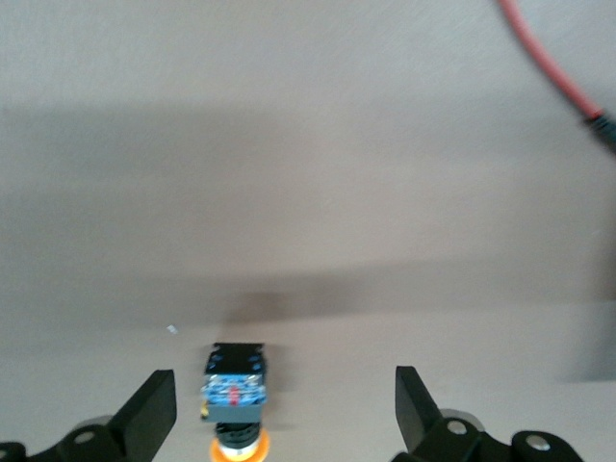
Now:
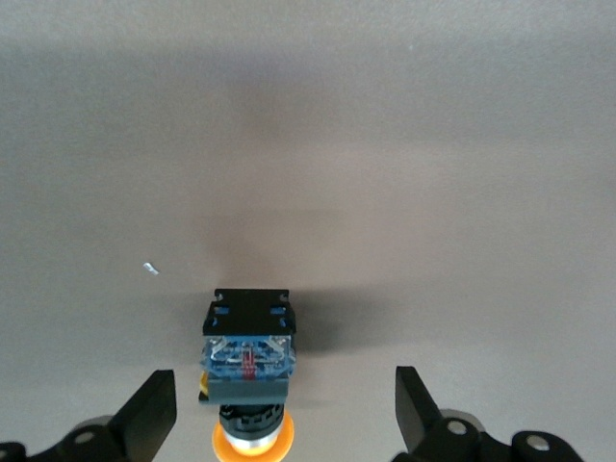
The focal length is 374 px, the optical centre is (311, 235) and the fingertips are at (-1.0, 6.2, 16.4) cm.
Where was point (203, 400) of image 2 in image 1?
[203, 419]
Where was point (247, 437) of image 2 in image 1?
[234, 446]
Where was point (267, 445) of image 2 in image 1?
[248, 453]
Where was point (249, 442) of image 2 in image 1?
[236, 450]
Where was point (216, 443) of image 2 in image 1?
[212, 452]
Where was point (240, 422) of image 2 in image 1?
[229, 435]
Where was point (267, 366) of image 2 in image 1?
[246, 395]
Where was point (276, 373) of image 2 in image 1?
[252, 400]
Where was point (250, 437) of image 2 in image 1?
[236, 446]
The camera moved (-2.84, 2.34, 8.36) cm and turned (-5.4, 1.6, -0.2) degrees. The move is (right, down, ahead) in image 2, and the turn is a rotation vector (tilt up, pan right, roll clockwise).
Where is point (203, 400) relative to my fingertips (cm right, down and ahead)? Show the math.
In image 1: (203, 419)
Lens distortion: small
With the camera's turn undone = (203, 419) rotated by (5.4, -1.6, 0.2) degrees = (196, 378)
Parallax in y = 378 - 400 = -22 px
Pixels from centre = 378 - 235 = 143 px
Depth = (focal length · move down - pixels from centre · move ahead) / parallax = (374 · 2.34 - 143 · 8.36) / (-22) = (875.16 - 1195.48) / (-22) = -320.32 / (-22) = 14.6 cm
Right of the camera = (x - centre x) · depth / focal length = (203 - 311) · 14.6 / 374 = -4.2 cm
Down from the camera = (y - centre y) · depth / focal length = (400 - 235) · 14.6 / 374 = 6.4 cm
Offset = (right, down, depth) - fingertips = (-4.2, 6.4, 14.6) - (-1.0, 6.2, 16.4) = (-3.2, 0.2, -1.8) cm
Is that point where the fingertips would close? maybe
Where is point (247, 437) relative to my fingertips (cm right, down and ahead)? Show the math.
In image 1: (234, 446)
Lens distortion: small
With the camera's turn undone = (234, 446) rotated by (5.4, -1.6, 0.2) degrees = (226, 403)
Parallax in y = 403 - 437 = -34 px
Pixels from centre = 403 - 235 = 168 px
Depth = (focal length · move down - pixels from centre · move ahead) / parallax = (374 · 2.34 - 168 · 8.36) / (-34) = (875.16 - 1404.48) / (-34) = -529.32 / (-34) = 15.6 cm
Right of the camera = (x - centre x) · depth / focal length = (247 - 311) · 15.6 / 374 = -2.7 cm
Down from the camera = (y - centre y) · depth / focal length = (437 - 235) · 15.6 / 374 = 8.4 cm
Offset = (right, down, depth) - fingertips = (-2.7, 8.4, 15.6) - (-1.0, 6.2, 16.4) = (-1.7, 2.2, -0.8) cm
Is that point where the fingertips would close? no
